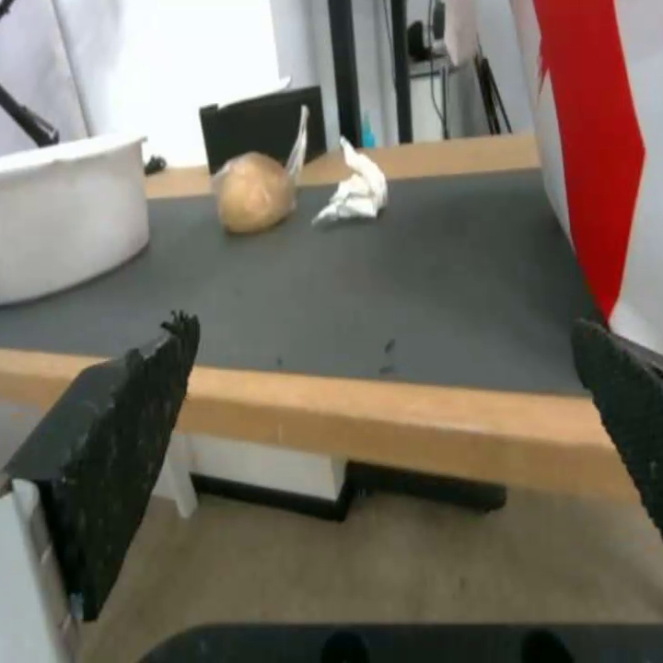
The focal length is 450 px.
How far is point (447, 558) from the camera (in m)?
1.139
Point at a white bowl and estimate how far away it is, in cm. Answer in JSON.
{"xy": [35, 225], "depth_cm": 41.0}
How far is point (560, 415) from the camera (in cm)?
20.7
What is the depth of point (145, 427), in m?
0.099
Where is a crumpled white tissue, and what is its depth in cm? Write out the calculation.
Position in the image: (356, 194)
Opposite edges: (338, 183), (386, 200)
Span in the image = sqrt((386 - 338)**2 + (200 - 183)**2) = 51 px
Physical span ~ 5.8 cm
Depth = focal length * physical span / span in the image = 450 * 5.8 / 51 = 51.2 cm
